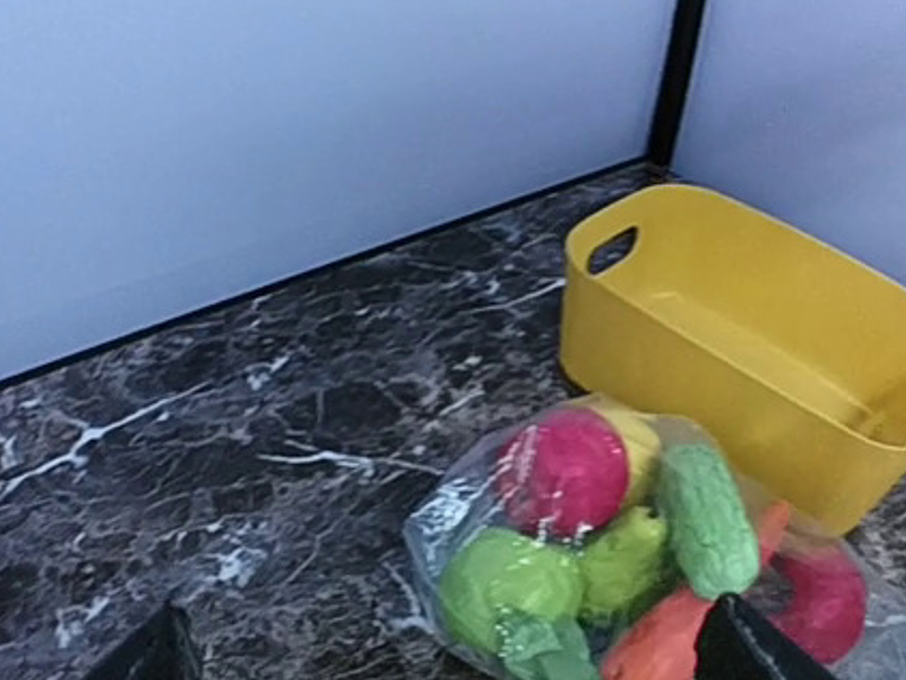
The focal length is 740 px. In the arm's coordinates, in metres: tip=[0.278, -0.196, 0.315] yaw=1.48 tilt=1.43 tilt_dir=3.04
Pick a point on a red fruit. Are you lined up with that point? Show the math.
Red fruit: at (565, 466)
Where the gripper would land if it went straight down: below the picture
Gap right in the picture: about 0.080 m
Gap up in the picture: about 0.213 m
Picture right, in the arm's axes = (cos(yaw), sin(yaw)) = (cos(1.48), sin(1.48)) = (0.091, 0.996)
Picture up, in the arm's axes = (-sin(yaw), cos(yaw)) = (-0.996, 0.091)
Move = gap right * picture right + gap up * picture up = 0.080 * (0.091, 0.996) + 0.213 * (-0.996, 0.091) = (-0.205, 0.099) m
New position = tip + move = (0.278, -0.196) + (-0.205, 0.099) = (0.073, -0.097) m
Distance to move = sqrt((-0.205)^2 + 0.099^2) = 0.228 m
Lined up (within 0.02 m)? 0.228 >= 0.02, so no
